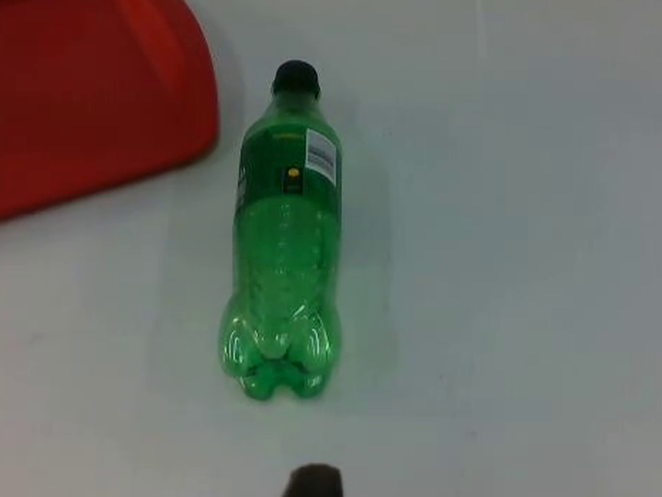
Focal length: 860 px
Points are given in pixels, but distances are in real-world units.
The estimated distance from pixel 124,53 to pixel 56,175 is 13.2 centimeters.
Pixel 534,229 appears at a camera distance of 53.1 centimeters.
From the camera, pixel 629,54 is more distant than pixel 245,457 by 21.3 centimeters.
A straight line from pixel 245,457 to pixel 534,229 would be 22.7 centimeters long.
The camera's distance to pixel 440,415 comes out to 44.6 centimeters.
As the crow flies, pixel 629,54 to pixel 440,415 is 34.4 centimeters.
